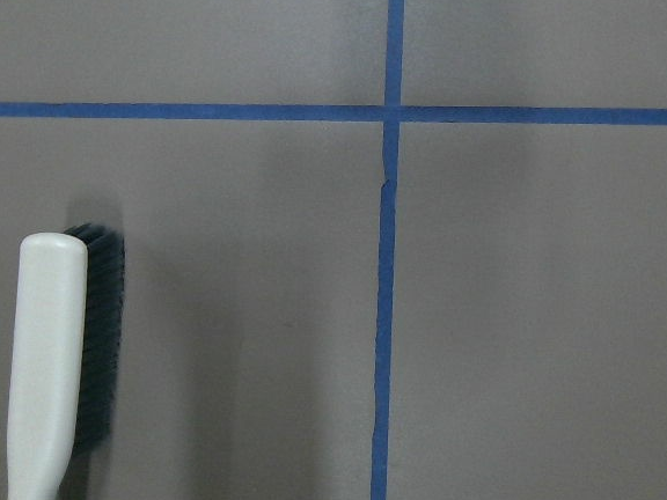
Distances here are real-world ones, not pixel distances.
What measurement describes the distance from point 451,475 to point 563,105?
0.241 metres

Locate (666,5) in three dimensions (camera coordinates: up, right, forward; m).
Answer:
(0.149, 0.203, 0.322)

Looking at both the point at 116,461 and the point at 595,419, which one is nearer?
the point at 595,419

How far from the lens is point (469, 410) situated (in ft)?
1.109

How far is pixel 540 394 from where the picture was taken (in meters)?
0.334

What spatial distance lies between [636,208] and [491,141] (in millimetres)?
97

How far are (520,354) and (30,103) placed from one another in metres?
0.361

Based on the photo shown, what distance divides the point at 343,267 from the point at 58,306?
16.8 centimetres

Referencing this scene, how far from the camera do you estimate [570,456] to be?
33.3 cm

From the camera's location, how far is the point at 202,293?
35.2 centimetres

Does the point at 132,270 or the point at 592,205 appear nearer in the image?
the point at 592,205

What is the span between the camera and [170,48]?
0.350 m

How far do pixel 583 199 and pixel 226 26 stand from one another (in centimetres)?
25.2

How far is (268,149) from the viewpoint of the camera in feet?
1.134

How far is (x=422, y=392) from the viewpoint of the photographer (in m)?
0.341

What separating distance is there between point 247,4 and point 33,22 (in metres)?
0.147

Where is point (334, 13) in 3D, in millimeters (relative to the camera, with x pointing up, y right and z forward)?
(151, 0, 340)

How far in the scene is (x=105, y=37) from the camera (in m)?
0.353

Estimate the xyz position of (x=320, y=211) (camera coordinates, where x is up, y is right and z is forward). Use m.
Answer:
(0.025, -0.009, 0.344)

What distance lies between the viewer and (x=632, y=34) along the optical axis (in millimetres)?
324
